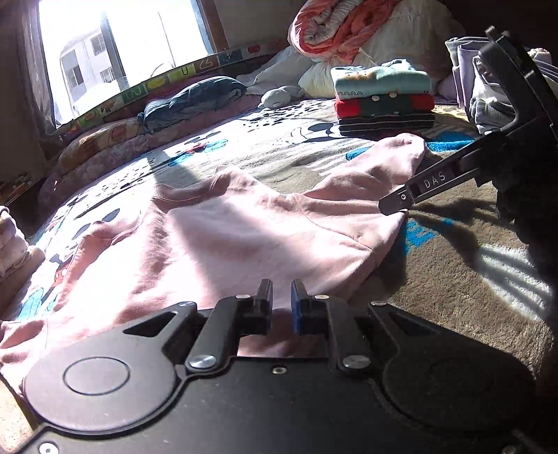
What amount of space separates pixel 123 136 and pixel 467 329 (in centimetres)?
149.2

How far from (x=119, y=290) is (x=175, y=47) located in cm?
181.8

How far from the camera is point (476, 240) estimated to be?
16.9cm

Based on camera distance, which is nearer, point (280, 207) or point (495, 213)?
point (495, 213)

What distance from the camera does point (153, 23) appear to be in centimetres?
122.1

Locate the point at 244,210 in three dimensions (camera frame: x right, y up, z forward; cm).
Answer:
(-4.2, 1.8, 29.8)

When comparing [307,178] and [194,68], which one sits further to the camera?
[194,68]

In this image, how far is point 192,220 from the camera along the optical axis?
0.302 meters

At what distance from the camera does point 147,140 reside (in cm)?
111.6

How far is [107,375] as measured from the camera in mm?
48

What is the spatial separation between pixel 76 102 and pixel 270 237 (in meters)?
1.937

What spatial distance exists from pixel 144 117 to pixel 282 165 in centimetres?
109.8

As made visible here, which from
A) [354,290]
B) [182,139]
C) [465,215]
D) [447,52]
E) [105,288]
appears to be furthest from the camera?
[182,139]

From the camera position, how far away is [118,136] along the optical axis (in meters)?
1.134

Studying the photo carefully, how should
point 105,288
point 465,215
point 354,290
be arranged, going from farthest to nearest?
1. point 105,288
2. point 465,215
3. point 354,290

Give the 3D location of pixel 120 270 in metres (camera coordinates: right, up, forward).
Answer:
(-0.186, -0.052, 0.258)

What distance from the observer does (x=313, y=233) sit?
0.723ft

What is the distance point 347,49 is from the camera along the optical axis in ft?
2.416

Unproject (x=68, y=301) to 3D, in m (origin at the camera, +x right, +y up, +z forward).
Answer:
(-0.261, -0.093, 0.230)

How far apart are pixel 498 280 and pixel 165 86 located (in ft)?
5.906

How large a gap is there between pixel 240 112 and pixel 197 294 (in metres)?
1.170

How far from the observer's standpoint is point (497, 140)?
0.098 metres

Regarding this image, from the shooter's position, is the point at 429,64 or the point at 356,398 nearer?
the point at 356,398
